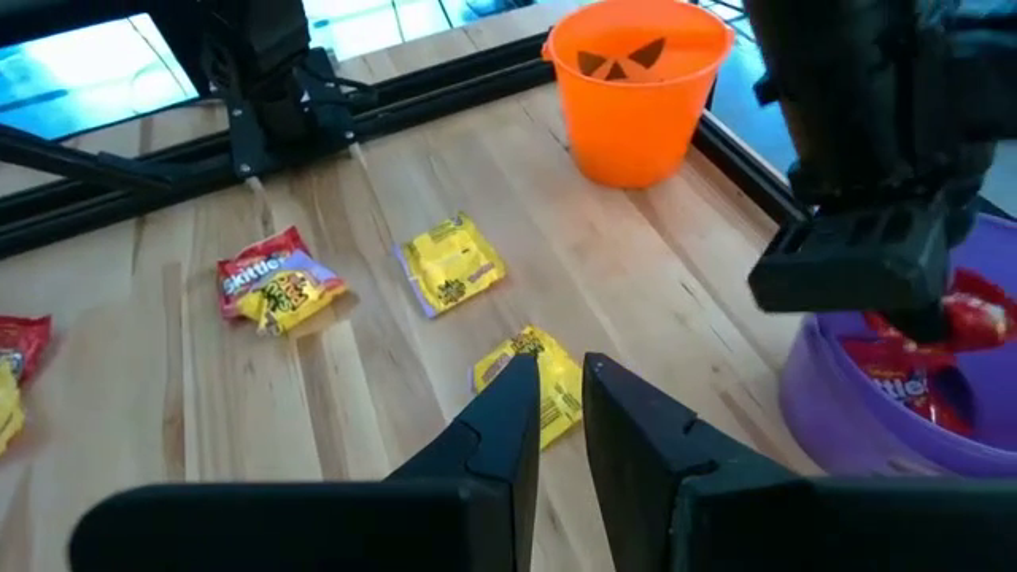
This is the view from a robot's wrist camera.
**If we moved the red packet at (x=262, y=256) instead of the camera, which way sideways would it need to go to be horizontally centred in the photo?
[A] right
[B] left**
A

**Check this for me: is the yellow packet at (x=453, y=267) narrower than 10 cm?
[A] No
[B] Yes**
B

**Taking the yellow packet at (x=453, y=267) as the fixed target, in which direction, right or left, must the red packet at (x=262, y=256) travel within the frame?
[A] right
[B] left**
A

